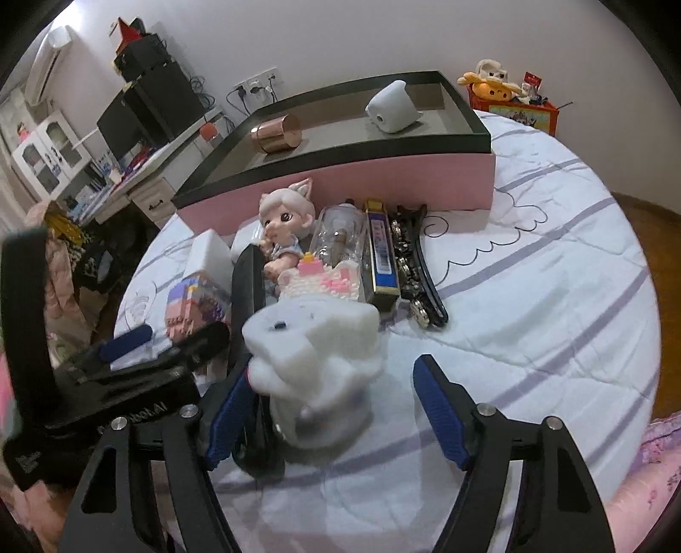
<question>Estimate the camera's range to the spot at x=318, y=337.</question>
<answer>About 9.5 cm</answer>
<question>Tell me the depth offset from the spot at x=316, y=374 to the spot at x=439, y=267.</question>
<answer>About 5.9 cm</answer>
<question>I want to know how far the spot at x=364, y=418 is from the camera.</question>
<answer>About 11.4 cm</answer>
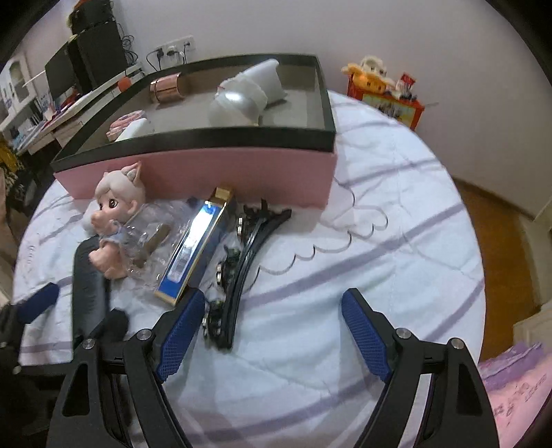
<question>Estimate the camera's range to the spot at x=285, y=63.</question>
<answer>About 22.5 cm</answer>
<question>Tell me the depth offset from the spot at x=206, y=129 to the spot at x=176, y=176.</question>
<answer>About 3.0 cm</answer>
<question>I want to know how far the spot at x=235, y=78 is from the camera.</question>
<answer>About 16.3 cm</answer>
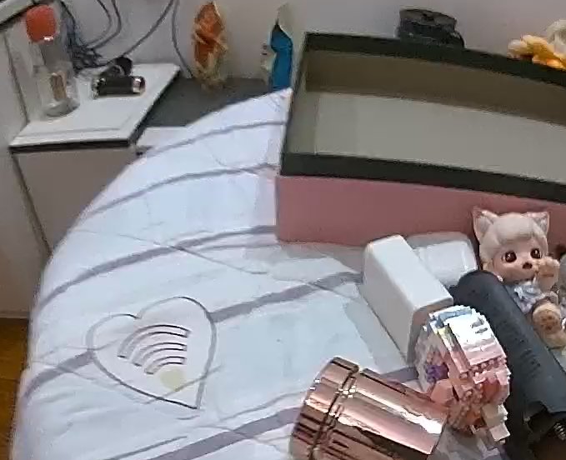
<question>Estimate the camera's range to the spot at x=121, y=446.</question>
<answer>About 20.4 cm</answer>
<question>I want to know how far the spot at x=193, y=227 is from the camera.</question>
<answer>About 31.7 cm</answer>
